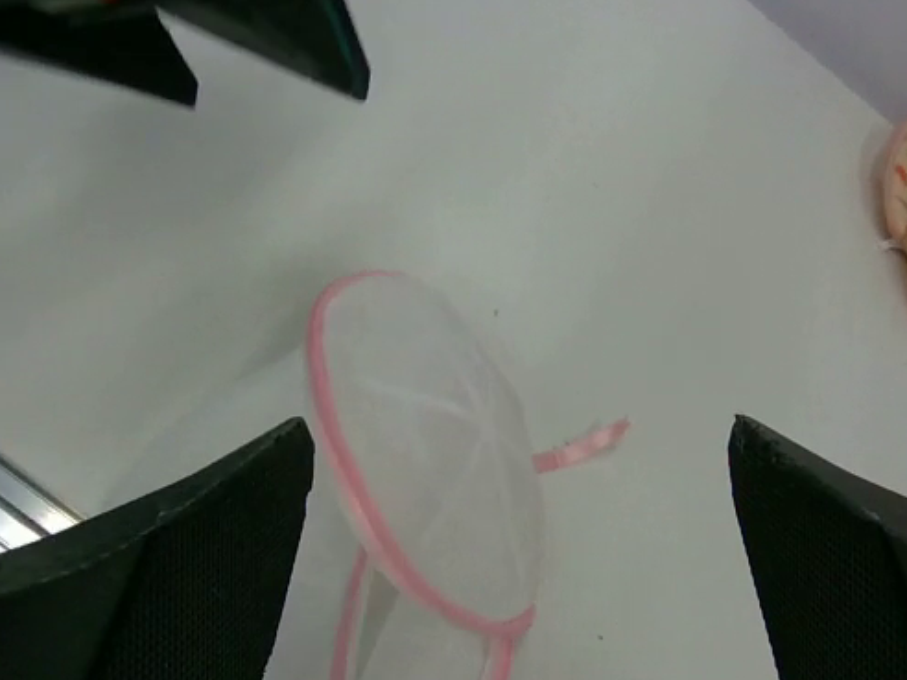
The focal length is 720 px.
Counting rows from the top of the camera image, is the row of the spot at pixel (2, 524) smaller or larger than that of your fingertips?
The row number is larger for the spot at pixel (2, 524).
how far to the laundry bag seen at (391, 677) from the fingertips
Close to 20.2 cm.
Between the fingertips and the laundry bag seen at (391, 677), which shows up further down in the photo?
The laundry bag seen at (391, 677) is further down in the photo.
